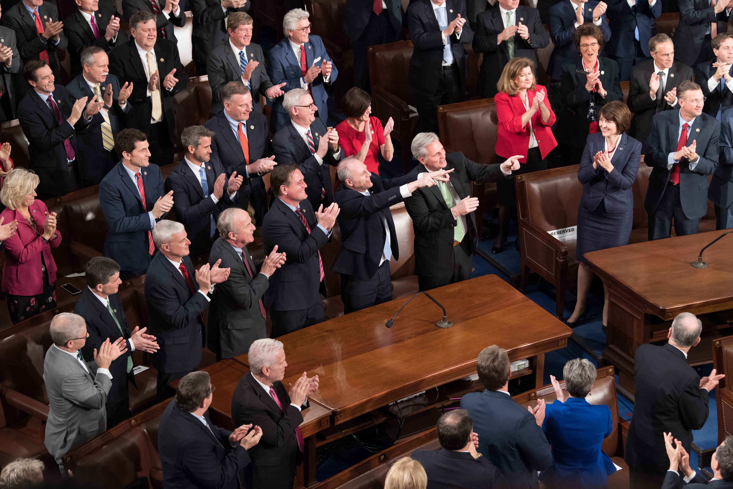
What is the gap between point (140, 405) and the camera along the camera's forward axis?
8.48m

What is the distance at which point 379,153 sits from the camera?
13.9 m

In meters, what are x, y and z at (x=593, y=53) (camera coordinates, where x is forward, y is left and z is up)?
(11.37, -1.73, 1.45)

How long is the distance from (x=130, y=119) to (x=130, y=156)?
7.39 ft

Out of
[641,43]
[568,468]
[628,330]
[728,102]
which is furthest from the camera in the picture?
[641,43]

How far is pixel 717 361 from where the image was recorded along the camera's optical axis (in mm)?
7945

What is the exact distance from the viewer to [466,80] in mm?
13383

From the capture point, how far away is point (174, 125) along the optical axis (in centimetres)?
1166

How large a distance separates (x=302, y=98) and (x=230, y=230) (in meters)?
2.17

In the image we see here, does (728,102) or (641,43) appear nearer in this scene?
(728,102)

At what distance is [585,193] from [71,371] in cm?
439

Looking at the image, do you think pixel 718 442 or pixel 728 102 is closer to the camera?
pixel 718 442

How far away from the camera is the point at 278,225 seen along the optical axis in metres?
8.24

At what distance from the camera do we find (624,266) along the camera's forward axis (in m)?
9.45

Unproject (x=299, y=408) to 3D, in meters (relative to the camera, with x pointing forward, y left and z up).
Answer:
(6.61, 0.30, -0.72)

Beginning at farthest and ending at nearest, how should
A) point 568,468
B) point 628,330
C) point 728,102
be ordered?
point 728,102 > point 628,330 > point 568,468

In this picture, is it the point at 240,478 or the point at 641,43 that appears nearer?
the point at 240,478

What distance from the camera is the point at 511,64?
1106cm

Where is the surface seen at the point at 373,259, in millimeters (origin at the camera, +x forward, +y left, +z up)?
(8805, -42, -86)

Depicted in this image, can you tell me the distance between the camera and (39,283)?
885 cm

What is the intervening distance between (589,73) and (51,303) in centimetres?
459

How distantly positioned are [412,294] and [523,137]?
6.92 feet

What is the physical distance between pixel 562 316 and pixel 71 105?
3786 millimetres
